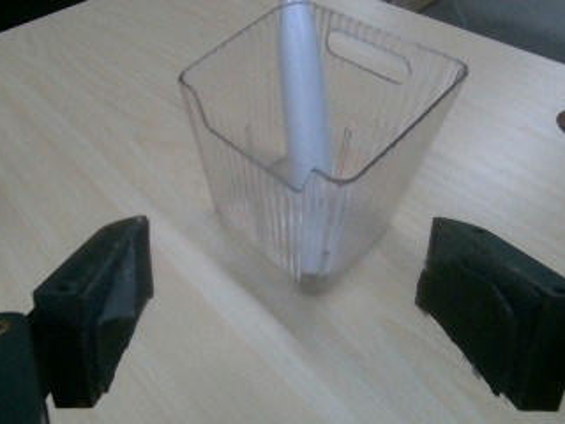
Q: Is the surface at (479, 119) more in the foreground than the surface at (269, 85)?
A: No.
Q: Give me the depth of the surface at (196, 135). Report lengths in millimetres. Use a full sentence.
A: The distance between the lens and the surface at (196, 135) is 212 mm.
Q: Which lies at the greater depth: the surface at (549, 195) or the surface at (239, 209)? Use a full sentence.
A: Between the surface at (239, 209) and the surface at (549, 195), the one that lies farther from the camera is the surface at (549, 195).
